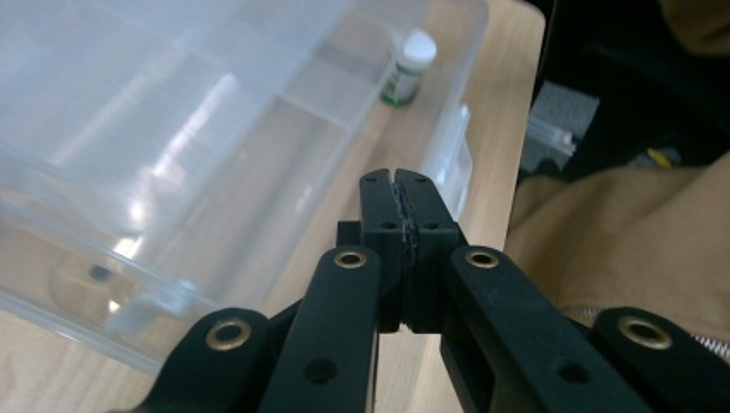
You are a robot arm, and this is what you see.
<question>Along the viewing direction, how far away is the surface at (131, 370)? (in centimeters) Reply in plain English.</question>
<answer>The surface at (131, 370) has a depth from the camera of 20.8 cm.</answer>
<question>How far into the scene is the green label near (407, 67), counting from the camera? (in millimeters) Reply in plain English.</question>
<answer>Along the camera's viewing axis, the green label near (407, 67) is 309 mm out.</answer>
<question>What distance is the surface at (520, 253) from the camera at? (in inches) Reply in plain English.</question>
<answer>In camera coordinates, the surface at (520, 253) has a depth of 12.7 in.</answer>
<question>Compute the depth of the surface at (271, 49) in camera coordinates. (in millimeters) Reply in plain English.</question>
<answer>The estimated depth of the surface at (271, 49) from the camera is 349 mm.</answer>
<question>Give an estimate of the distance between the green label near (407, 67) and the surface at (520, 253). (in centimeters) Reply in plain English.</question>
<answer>distance from the green label near (407, 67) to the surface at (520, 253) is roughly 18.6 cm</answer>
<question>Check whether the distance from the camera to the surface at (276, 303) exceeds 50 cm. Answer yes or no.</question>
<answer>No.</answer>
